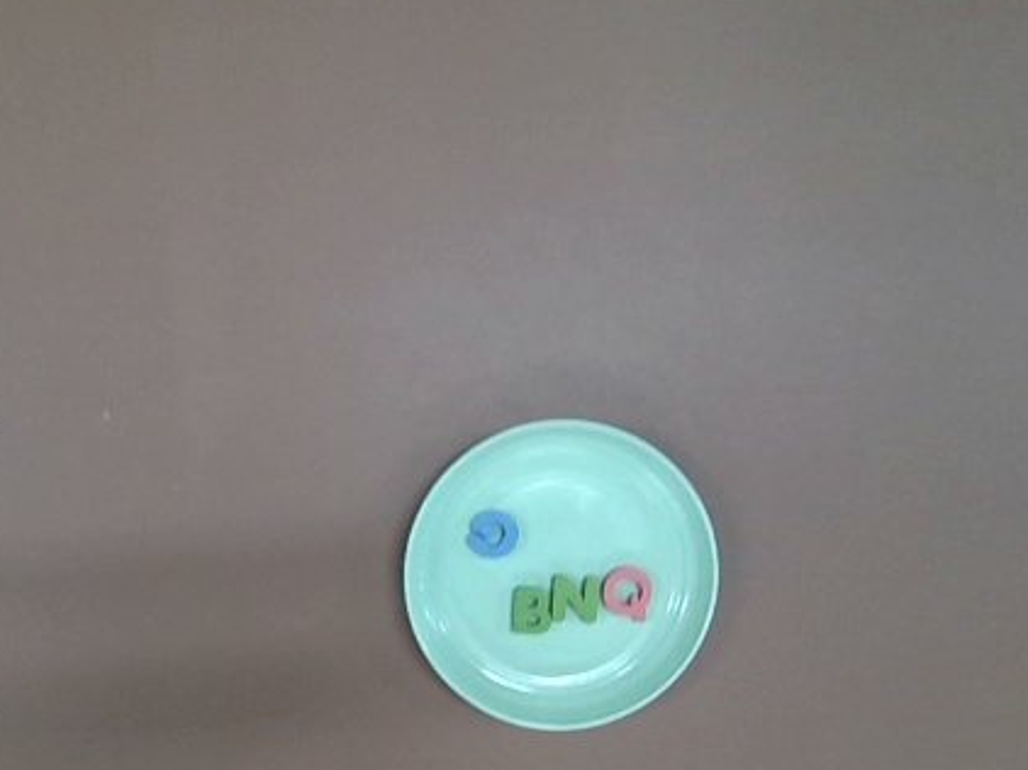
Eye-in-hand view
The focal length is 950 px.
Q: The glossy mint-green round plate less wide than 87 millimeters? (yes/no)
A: no
